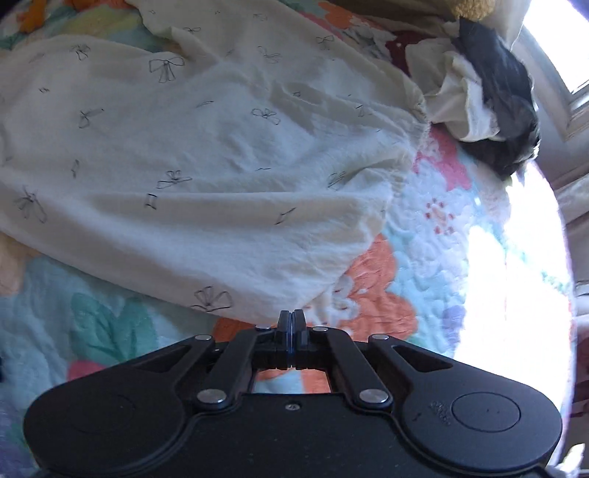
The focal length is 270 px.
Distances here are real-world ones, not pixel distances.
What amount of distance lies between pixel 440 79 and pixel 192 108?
1.225 ft

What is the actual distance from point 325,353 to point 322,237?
0.387 ft

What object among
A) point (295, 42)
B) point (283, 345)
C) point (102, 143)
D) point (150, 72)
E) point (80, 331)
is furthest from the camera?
point (295, 42)

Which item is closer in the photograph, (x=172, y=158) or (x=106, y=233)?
(x=106, y=233)

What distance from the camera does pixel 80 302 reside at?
14.2 cm

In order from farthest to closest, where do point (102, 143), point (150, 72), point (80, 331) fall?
point (150, 72)
point (102, 143)
point (80, 331)

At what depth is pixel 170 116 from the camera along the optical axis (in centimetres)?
19.9

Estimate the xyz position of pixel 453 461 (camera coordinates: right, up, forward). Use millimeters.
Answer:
(31, -39, 34)

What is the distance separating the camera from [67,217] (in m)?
0.143

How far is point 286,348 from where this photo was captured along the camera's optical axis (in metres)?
0.094

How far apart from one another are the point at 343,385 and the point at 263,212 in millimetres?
151

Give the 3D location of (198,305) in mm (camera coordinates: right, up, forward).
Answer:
(-59, -32, 167)

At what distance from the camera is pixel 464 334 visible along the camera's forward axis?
25.2 centimetres

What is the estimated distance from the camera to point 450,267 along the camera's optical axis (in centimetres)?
26.9

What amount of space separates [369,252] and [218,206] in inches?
5.27

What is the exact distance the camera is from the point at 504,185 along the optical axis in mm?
410

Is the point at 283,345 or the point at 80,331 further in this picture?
the point at 80,331

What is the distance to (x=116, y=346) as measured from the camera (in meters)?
0.143

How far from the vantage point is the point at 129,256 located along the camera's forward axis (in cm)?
15.5

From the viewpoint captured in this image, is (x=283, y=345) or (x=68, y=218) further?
(x=68, y=218)

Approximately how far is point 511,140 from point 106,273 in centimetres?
64.5

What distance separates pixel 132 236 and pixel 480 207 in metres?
0.431

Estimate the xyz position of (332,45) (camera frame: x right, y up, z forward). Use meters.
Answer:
(0.061, 0.310, 0.312)
